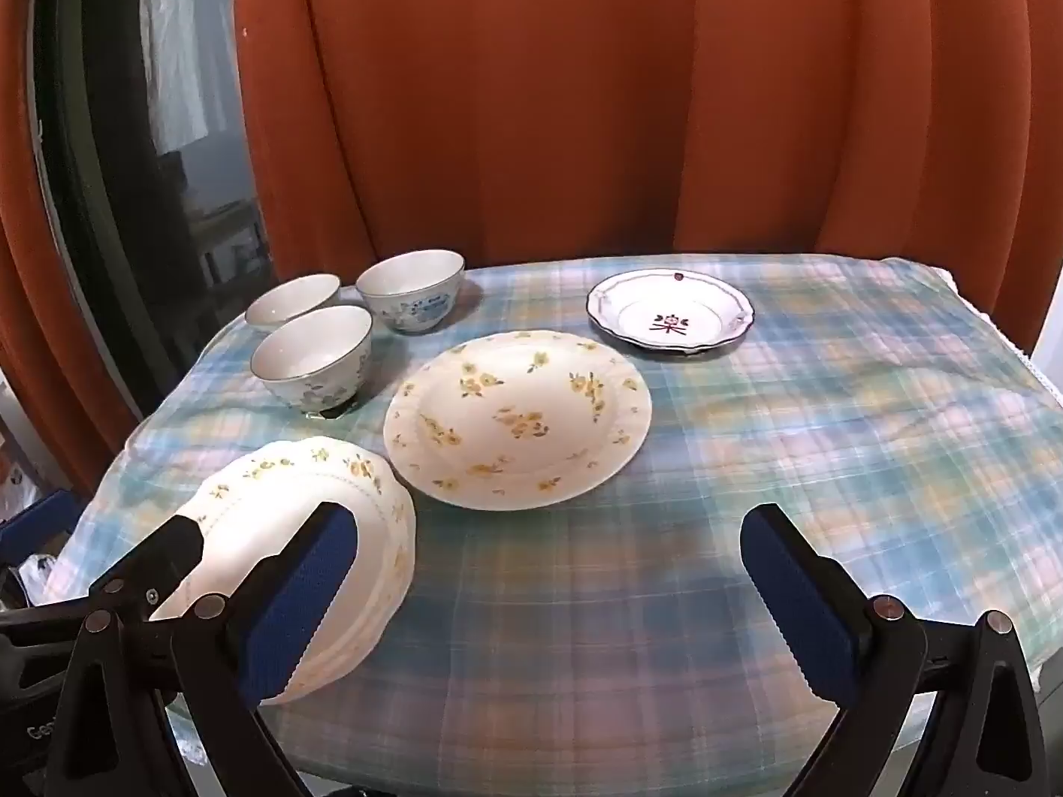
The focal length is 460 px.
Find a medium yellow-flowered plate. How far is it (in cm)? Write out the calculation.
Pixel: (515, 418)
Endpoints: (384, 432), (650, 408)
Size in pixels = √((650 − 384)² + (432 − 408)²) = 267 px
Actual size ≈ 19.9 cm
Distance from the camera = focal length × actual size ÷ size in pixels = 460 × 19.9 ÷ 267 = 34.3 cm
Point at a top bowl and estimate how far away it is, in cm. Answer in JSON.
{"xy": [307, 293], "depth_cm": 51.5}
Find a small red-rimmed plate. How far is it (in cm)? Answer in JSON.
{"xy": [674, 310], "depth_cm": 49.8}
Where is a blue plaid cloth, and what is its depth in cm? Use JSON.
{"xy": [590, 652], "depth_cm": 22.1}
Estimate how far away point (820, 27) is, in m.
0.386
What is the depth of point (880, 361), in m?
0.402
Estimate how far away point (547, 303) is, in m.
0.549
